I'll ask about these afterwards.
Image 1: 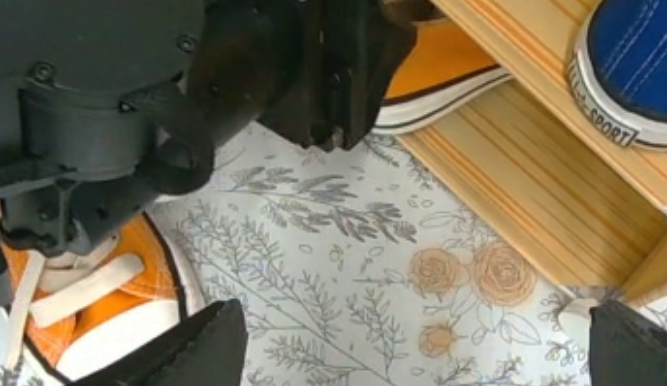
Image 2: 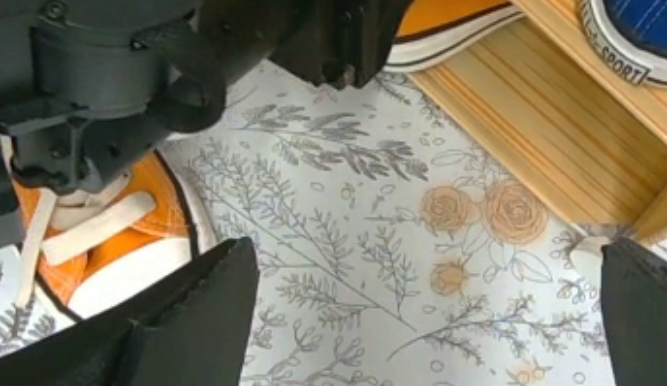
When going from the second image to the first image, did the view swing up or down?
up
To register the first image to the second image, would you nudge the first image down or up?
up
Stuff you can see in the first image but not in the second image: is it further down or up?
up
